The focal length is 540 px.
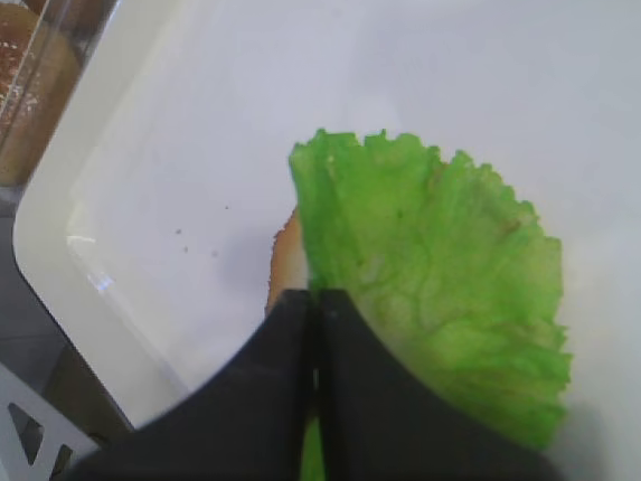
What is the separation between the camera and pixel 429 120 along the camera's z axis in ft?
0.642

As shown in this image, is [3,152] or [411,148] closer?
[411,148]

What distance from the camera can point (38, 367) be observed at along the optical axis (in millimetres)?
298

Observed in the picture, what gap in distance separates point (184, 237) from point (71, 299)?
0.065 m

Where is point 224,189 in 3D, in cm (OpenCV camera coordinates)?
(-4.3, -2.3, 24.2)

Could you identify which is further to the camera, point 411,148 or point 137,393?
point 137,393

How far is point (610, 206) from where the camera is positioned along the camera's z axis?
6.52 inches

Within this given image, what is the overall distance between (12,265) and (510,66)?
0.908 feet

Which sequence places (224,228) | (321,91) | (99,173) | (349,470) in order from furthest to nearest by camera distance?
(99,173)
(224,228)
(321,91)
(349,470)

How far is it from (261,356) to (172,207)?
0.599ft

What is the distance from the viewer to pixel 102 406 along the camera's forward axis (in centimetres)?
24.3

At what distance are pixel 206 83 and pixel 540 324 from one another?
6.99 inches

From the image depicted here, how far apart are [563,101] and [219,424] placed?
155 millimetres

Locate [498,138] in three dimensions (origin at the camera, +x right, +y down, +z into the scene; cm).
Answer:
(6.0, -3.4, 18.3)

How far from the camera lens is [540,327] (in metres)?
0.158

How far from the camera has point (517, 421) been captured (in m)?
0.155

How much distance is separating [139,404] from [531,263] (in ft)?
0.544

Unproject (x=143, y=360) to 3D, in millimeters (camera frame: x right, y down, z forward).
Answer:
(-80, 54, 250)

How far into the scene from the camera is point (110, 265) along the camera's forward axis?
27.5cm

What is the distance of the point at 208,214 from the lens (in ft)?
0.804

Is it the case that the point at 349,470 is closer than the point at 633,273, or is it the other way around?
the point at 349,470

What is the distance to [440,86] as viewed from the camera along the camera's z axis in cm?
19.5

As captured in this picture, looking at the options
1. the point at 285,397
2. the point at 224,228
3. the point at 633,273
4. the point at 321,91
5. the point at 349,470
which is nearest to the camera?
the point at 349,470
